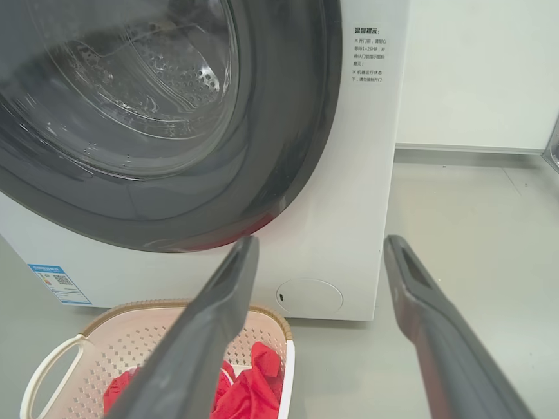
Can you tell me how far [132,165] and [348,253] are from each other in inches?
11.74

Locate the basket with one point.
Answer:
(114, 347)

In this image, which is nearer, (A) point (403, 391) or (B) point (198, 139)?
(B) point (198, 139)

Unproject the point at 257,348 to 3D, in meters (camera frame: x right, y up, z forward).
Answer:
(-0.031, -0.201, 0.455)

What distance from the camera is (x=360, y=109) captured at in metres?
0.330

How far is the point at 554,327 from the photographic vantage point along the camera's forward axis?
0.488 metres

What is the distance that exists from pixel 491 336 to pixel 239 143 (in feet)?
1.737

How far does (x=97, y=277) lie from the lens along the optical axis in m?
0.580

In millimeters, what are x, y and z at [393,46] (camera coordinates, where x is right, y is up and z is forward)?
(105, 151, 292)

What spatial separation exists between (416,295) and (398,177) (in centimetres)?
98.9

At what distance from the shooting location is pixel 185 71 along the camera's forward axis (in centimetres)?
38.6

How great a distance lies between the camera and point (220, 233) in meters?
0.421

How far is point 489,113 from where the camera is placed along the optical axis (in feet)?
2.809

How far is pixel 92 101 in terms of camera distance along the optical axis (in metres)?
0.430

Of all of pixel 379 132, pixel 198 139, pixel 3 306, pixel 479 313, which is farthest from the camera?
pixel 3 306

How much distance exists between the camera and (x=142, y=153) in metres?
0.422

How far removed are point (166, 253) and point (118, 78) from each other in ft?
0.715

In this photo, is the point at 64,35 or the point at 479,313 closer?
the point at 64,35
